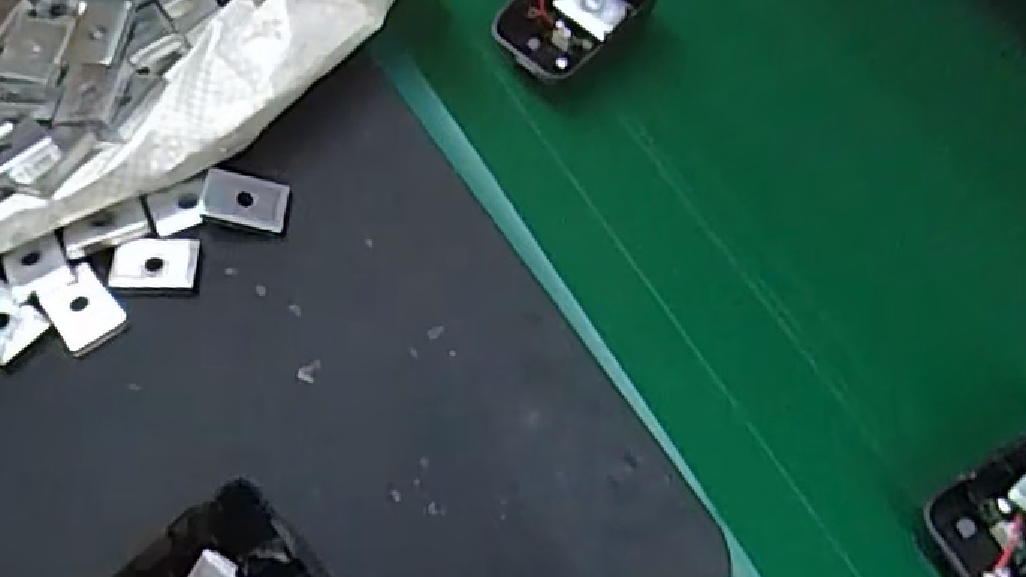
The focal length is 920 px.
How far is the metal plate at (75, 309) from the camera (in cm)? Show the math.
Edges: (75, 266), (117, 334)
True span ≈ 2.7 cm
Apparent span = √((117 − 75)² + (334 − 266)²) = 80 px
Distance from the camera = focal length × true span / apparent span = 920 × 2.7 / 80 = 31.1 cm
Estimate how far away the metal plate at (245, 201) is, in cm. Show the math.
Edges: (201, 190), (287, 210)
True span ≈ 3.1 cm
Apparent span = √((287 − 201)² + (210 − 190)²) = 88 px
Distance from the camera = focal length × true span / apparent span = 920 × 3.1 / 88 = 32.4 cm
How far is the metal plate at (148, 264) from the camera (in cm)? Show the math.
Edges: (111, 264), (198, 264)
True span ≈ 3.0 cm
Apparent span = 198 − 111 = 87 px
Distance from the camera = focal length × true span / apparent span = 920 × 3.0 / 87 = 31.7 cm
